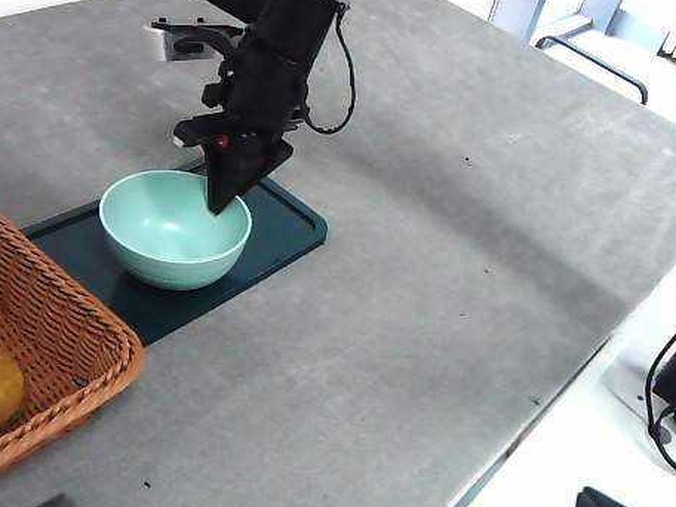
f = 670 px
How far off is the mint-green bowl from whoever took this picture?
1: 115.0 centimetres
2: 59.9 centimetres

2

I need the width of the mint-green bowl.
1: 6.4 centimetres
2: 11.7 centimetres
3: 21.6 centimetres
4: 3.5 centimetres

2

